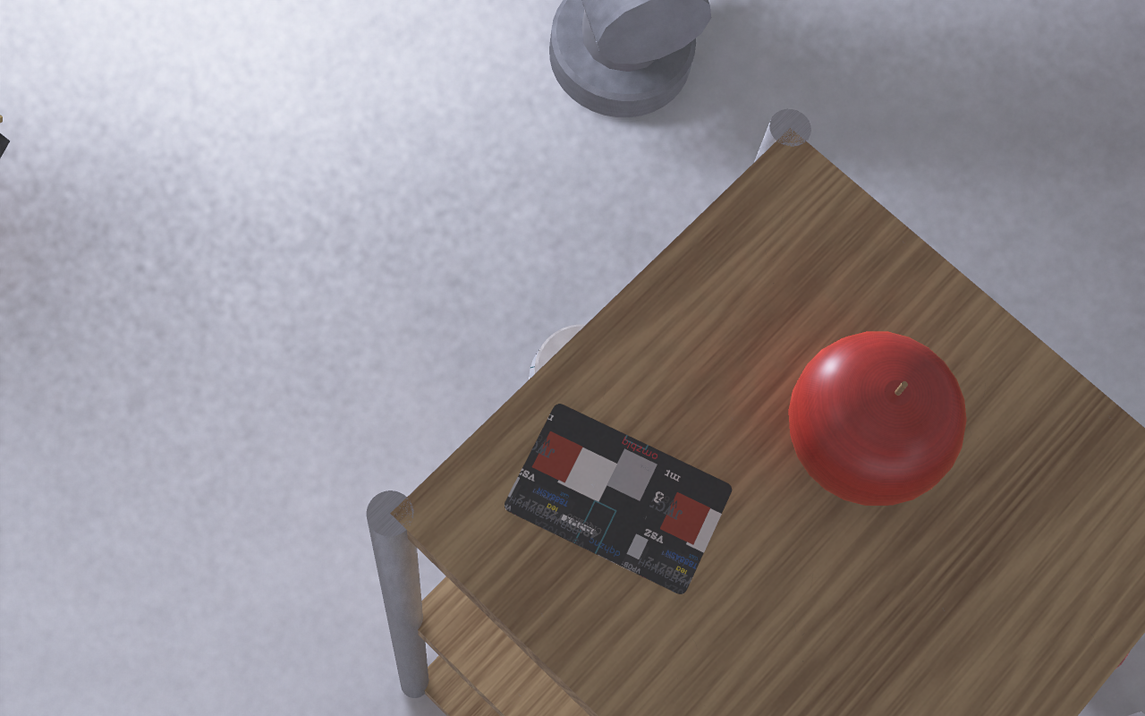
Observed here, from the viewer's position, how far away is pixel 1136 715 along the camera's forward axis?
1107 millimetres

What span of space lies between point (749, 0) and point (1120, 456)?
72.9 cm

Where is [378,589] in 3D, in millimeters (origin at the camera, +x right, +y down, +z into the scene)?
(-140, 168, 1140)

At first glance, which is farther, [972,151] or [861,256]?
[972,151]

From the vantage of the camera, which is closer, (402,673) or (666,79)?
(402,673)

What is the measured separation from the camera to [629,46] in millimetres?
1195

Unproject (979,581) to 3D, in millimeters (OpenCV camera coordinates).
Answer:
(176, 96, 677)

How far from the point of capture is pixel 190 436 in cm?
116.9

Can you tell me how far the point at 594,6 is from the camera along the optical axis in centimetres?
117.0

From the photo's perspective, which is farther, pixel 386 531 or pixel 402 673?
pixel 402 673

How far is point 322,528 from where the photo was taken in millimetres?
1152

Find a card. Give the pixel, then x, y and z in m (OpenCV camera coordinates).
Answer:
(619,498), at (0.020, 0.061, 0.678)

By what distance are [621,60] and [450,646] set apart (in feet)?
1.712

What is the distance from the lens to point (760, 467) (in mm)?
688

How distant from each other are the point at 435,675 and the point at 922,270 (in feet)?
1.734

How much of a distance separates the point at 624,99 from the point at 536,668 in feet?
1.767

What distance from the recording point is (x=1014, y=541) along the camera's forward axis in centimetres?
68.5

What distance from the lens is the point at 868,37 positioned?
1332 mm
